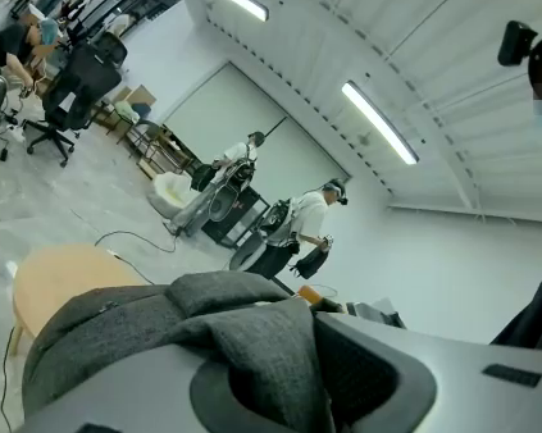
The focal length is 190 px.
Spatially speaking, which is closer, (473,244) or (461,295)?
(461,295)

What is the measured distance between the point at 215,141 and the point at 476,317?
438.8 centimetres

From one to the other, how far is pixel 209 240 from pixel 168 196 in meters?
0.88

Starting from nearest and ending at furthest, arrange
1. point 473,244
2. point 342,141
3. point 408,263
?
point 473,244 → point 408,263 → point 342,141

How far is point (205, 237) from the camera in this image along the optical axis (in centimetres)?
292.1

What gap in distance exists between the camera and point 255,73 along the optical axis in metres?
3.21

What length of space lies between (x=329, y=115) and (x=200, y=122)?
2345 mm

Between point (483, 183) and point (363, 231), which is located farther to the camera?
point (363, 231)

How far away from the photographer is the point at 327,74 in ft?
7.34

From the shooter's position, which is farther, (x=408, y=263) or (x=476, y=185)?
(x=408, y=263)

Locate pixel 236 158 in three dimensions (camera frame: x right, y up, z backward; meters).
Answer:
(-0.425, 0.699, -2.310)

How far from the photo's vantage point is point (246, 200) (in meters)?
2.97

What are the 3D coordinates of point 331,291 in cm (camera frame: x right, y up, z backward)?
(100.4, -129.6, -305.6)

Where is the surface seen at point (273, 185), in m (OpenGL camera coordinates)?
(0.040, 0.585, -3.586)

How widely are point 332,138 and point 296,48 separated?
166.6cm

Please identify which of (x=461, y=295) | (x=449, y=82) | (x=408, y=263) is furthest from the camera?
(x=408, y=263)

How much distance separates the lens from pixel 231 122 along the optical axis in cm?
343.0

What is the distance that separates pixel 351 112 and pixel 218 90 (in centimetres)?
249.7

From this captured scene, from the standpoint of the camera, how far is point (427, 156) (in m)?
1.90

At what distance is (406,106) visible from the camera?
4.755 ft

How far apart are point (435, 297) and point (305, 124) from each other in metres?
3.35

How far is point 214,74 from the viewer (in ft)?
10.79

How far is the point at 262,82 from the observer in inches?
127.28
